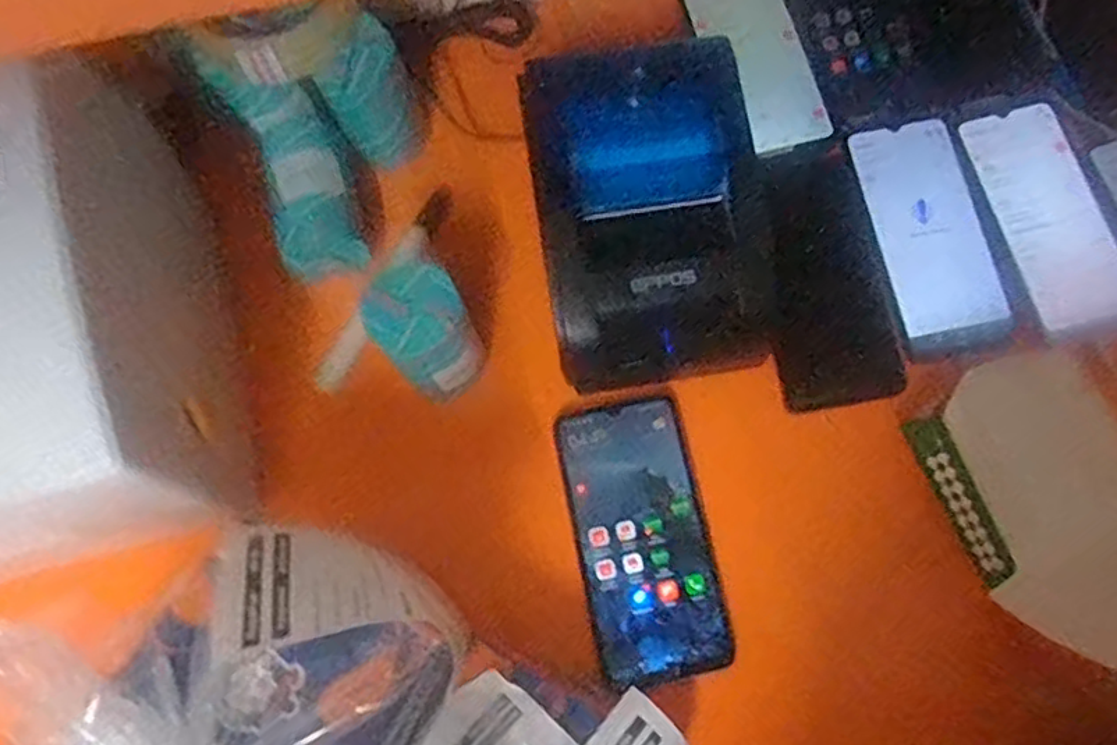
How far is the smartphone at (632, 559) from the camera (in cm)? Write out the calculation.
Opposite edges: (607, 405), (675, 682)
Real size across the view ~ 16.2 cm
Size in pixels = sqrt((675 - 607)**2 + (682 - 405)**2) = 285 px
Focal length ~ 780 px
Distance = focal length * real size / size in pixels = 780 * 16.2 / 285 = 44.3 cm
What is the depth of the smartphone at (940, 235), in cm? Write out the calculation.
Opposite edges: (901, 126), (968, 347)
Real size across the view ~ 14.4 cm
Size in pixels = sqrt((968 - 901)**2 + (347 - 126)**2) = 231 px
Distance = focal length * real size / size in pixels = 780 * 14.4 / 231 = 48.6 cm
